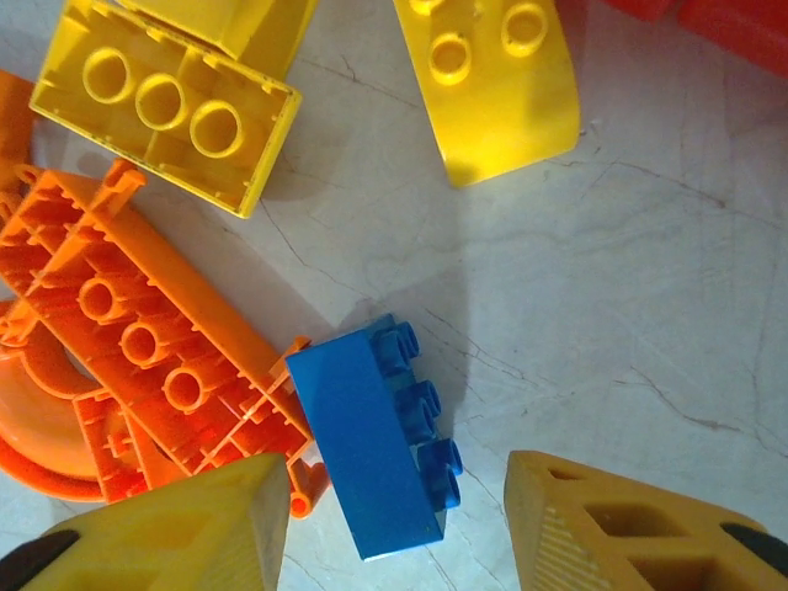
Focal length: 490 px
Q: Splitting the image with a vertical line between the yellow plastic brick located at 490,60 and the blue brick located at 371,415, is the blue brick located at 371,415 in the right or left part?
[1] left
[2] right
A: [1]
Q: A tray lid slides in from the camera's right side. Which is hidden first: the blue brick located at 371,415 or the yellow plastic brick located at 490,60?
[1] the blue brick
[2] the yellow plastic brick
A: [2]
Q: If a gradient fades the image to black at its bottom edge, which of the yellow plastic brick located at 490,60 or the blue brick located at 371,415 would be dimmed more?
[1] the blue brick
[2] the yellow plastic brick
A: [1]
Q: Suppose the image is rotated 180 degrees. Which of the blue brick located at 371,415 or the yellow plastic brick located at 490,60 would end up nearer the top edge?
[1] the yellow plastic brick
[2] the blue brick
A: [2]
